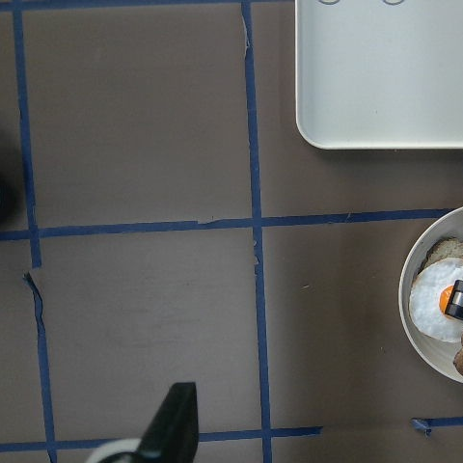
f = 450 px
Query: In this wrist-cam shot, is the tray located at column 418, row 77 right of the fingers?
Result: Yes
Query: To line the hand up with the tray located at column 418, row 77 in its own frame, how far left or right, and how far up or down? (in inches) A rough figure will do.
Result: Right: 5 in, then up: 8 in
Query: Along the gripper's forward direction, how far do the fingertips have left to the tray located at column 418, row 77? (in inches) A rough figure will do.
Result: 14 in
